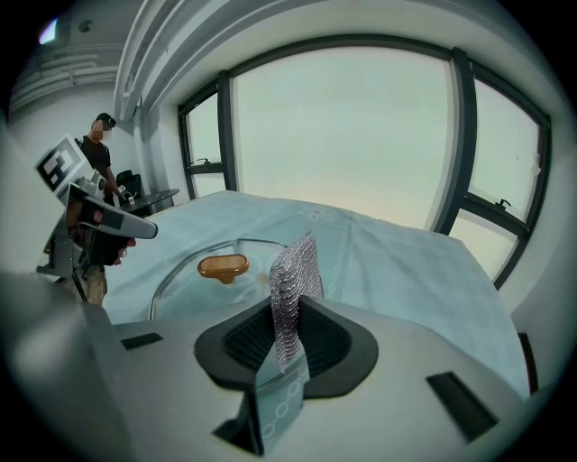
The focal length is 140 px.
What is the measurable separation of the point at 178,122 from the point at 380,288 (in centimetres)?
242.5

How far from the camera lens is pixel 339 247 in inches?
13.06

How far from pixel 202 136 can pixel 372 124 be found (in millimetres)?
1671

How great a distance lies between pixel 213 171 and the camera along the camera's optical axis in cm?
136.5

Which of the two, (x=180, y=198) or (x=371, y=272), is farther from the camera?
(x=180, y=198)

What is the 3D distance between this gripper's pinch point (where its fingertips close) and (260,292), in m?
0.13

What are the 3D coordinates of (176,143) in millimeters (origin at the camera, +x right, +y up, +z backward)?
(-1467, 1137, -1337)

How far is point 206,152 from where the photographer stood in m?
1.32

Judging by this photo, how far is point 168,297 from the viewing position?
188 mm

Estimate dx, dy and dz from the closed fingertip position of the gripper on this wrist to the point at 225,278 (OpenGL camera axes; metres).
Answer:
(-0.078, -0.016, -0.069)

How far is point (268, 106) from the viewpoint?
82.0 centimetres

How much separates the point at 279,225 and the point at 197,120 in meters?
1.77

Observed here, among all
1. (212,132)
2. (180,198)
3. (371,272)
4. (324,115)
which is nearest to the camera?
(371,272)

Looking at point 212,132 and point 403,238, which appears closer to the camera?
point 403,238

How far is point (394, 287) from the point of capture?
8.38 inches

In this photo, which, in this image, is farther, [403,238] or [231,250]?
[403,238]

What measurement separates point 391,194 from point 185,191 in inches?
93.44

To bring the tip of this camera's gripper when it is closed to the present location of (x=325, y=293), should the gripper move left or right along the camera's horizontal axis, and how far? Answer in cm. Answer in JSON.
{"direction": "right", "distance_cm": 7.3}

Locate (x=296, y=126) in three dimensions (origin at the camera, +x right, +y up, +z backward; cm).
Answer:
(6.6, 70.3, -80.5)

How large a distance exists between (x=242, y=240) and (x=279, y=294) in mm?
300

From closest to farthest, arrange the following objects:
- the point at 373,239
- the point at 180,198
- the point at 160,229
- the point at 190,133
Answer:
the point at 373,239 < the point at 160,229 < the point at 190,133 < the point at 180,198

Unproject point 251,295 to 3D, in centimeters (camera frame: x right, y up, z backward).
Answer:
(-5.8, -11.2, -21.4)

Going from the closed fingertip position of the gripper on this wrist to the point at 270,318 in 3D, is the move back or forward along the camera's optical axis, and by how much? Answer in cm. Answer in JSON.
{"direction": "back", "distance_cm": 2.5}

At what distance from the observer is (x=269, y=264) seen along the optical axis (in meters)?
0.28

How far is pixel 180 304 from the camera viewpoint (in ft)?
0.60

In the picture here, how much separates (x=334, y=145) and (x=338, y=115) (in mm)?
189

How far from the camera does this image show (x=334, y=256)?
302 mm
